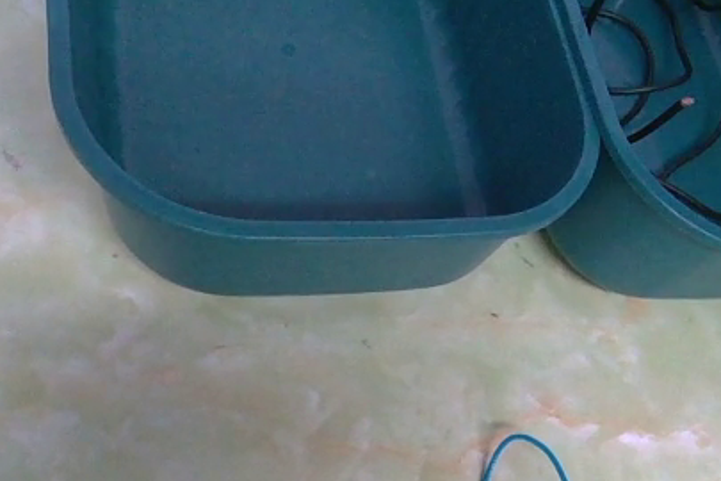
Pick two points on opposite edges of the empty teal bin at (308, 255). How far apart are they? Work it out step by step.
Physical size ≈ 16.1 cm
Edge pixels: (52, 105), (591, 105)
Size in pixels = 591 − 52 = 539 px
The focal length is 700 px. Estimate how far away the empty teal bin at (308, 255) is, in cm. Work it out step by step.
Depth = focal length × physical size / size in pixels = 700 × 16.1 / 539 = 20.9 cm
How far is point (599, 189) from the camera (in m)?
0.234
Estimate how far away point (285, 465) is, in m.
0.224
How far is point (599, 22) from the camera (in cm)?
34.1
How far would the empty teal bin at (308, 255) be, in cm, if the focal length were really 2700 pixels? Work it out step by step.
Depth = focal length × physical size / size in pixels = 2700 × 16.1 / 539 = 80.6 cm
